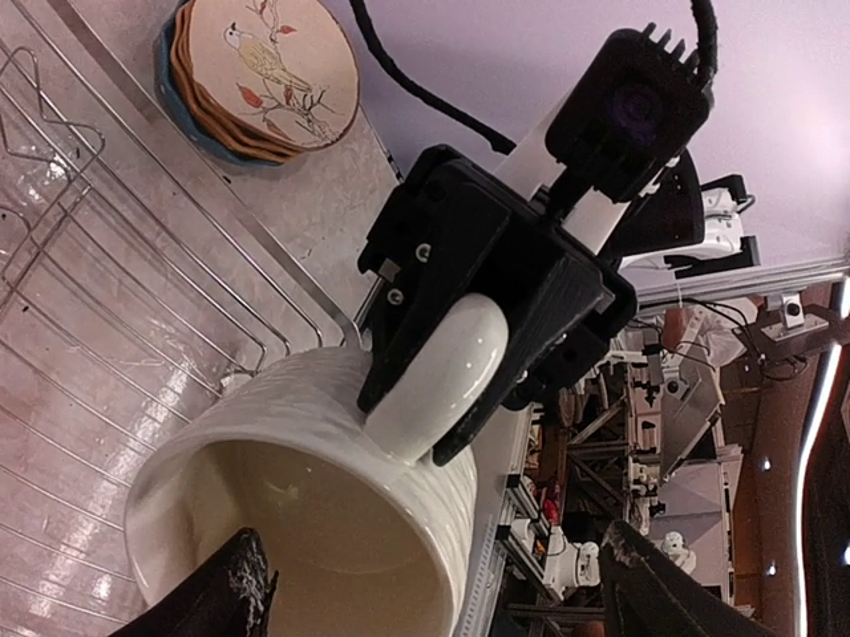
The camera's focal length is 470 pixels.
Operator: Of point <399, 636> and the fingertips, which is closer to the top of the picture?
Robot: The fingertips are nearer the top of the picture than point <399, 636>.
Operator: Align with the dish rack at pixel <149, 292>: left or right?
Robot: It's left for the dish rack at pixel <149, 292>.
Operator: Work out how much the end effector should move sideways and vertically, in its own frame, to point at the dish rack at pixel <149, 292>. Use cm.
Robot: Move the gripper 20.4 cm left and 2.9 cm down.
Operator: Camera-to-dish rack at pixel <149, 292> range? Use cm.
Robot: About 30.5 cm from the camera.
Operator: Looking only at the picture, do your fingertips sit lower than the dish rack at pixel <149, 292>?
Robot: Yes.
